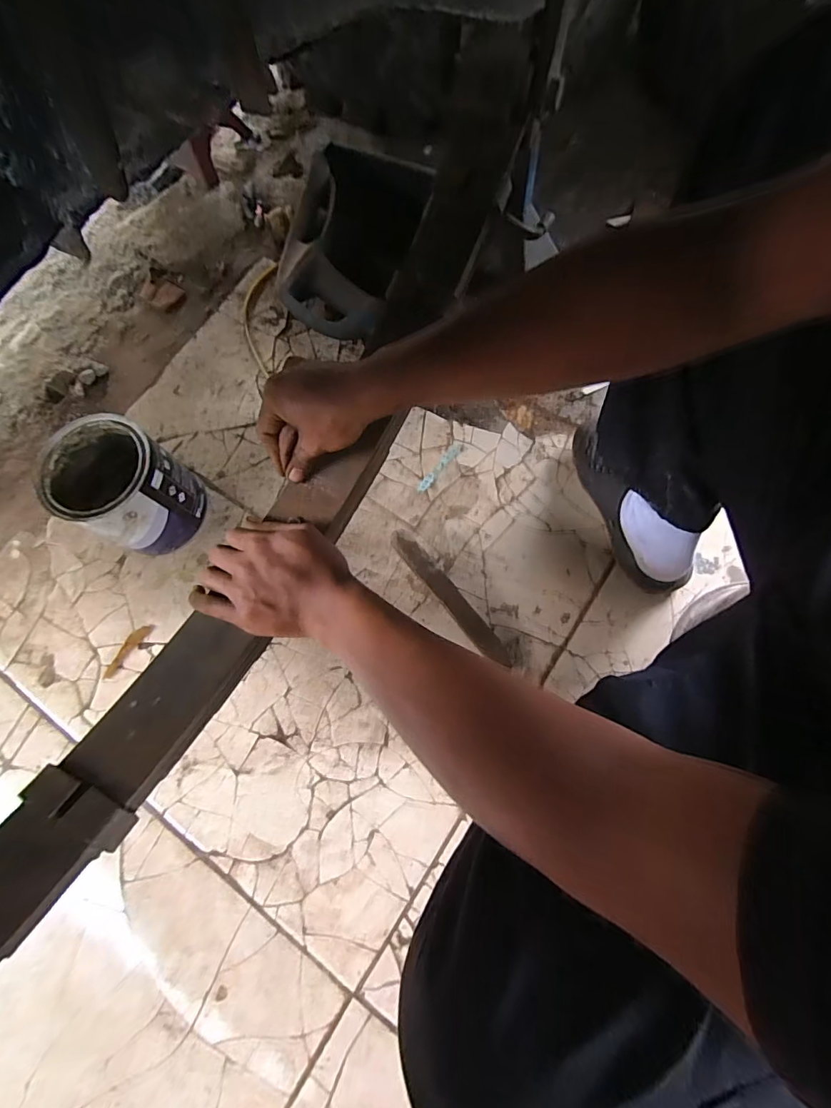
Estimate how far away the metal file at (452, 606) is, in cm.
63.3
